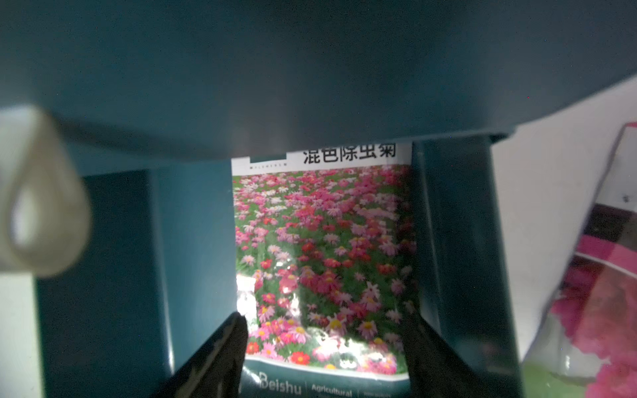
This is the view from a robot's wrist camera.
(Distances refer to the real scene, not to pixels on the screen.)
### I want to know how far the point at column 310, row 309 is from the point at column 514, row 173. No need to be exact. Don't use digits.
one hundred thirty-six millimetres

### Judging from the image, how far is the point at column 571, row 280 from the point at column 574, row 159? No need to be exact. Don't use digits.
fifty-nine millimetres

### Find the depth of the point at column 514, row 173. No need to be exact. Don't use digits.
one hundred twenty-two millimetres

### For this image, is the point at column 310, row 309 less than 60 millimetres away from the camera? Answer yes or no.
no

